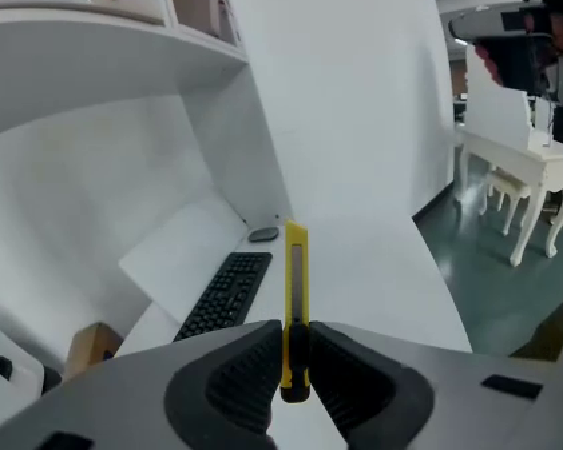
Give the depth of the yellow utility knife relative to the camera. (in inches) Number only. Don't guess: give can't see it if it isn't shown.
4.4
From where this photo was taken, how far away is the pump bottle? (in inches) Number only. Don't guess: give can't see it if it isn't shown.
can't see it
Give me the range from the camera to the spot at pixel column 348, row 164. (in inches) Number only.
39.9
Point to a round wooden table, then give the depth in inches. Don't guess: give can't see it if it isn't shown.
can't see it
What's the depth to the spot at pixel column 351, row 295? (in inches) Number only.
14.7
